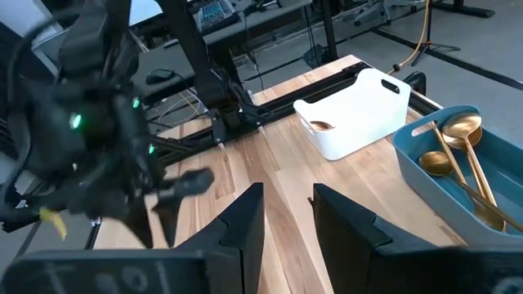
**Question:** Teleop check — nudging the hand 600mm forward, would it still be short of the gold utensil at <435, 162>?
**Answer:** no

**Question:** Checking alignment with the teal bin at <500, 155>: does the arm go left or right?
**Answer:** right

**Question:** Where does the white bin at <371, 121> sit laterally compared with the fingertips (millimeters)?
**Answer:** right: 178

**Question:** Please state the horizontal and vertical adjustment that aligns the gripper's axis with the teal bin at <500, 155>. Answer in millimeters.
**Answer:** right: 323; down: 88

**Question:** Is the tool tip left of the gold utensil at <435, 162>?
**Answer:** yes

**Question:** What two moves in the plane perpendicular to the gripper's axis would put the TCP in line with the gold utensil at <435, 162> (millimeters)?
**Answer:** right: 252; down: 112

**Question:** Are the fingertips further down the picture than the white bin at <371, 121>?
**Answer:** yes

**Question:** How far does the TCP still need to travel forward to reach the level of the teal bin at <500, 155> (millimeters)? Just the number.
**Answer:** 252

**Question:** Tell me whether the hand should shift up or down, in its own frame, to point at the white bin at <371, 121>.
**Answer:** down

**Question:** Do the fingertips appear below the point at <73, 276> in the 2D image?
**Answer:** no

